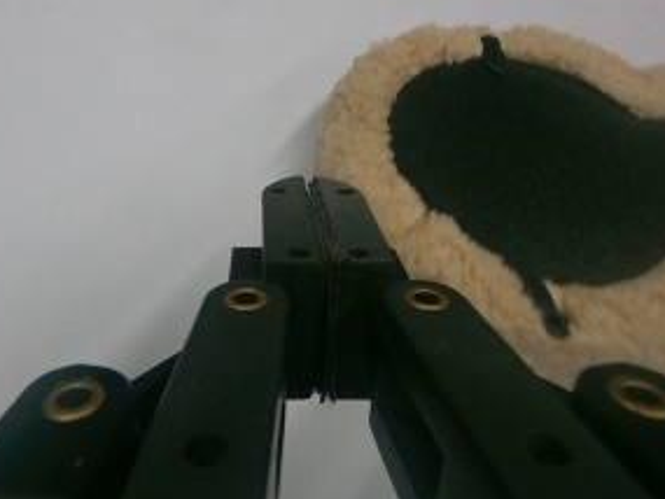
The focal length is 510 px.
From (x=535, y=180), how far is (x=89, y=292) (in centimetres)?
14.0

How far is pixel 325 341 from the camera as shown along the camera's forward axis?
89mm

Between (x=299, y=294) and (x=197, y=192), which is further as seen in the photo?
(x=197, y=192)

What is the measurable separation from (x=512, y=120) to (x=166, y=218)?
0.12 meters

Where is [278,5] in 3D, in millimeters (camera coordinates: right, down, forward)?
(-25, -113, 232)

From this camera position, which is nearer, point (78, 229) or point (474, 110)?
point (78, 229)

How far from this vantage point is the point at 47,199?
0.15 metres

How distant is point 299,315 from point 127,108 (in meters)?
0.13

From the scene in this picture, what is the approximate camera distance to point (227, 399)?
0.06m

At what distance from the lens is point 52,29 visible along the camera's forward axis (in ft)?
0.65

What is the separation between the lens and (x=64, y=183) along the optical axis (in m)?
0.16

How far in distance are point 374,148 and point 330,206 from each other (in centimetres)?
6.8

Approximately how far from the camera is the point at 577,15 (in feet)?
0.87

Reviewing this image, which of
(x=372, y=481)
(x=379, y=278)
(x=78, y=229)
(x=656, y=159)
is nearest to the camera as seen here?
(x=379, y=278)

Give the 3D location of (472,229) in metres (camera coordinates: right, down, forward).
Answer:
(0.040, -0.006, 0.150)

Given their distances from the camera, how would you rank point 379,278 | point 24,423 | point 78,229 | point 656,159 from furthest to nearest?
point 656,159 → point 78,229 → point 379,278 → point 24,423

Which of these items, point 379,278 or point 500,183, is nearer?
point 379,278

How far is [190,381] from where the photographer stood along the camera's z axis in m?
0.06

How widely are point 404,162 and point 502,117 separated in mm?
41

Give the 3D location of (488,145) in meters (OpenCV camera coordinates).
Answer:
(0.051, -0.034, 0.172)

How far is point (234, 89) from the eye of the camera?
196 mm

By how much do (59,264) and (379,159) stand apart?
0.10 metres

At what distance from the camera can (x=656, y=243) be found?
15.4 cm
